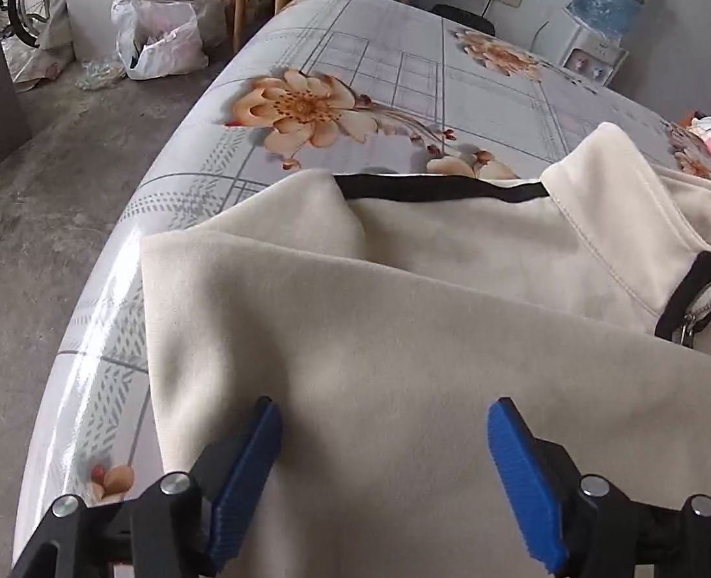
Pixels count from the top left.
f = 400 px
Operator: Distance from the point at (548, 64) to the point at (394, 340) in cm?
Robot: 41.7
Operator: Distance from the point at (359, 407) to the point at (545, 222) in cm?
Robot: 13.7
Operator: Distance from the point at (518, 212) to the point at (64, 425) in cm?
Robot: 22.2
